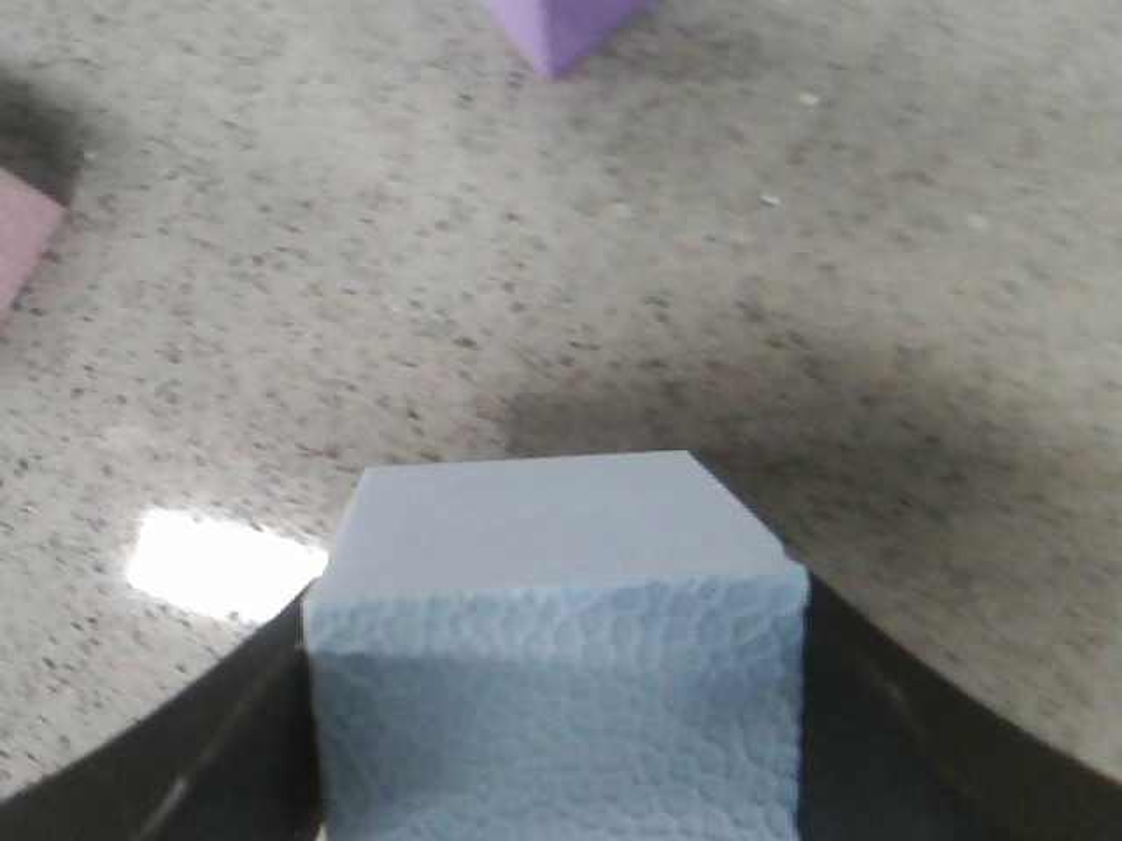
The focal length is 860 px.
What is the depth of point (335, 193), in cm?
20.4
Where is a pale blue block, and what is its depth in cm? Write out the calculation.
Position in the image: (554, 643)
Edge pixels: (309, 647), (800, 647)
Apparent span = 800 - 309 = 491 px
Physical span ≈ 5.6 cm
Depth = focal length × physical span / apparent span = 860 × 5.6 / 491 = 9.8 cm
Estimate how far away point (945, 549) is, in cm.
20.2
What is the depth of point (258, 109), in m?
0.204
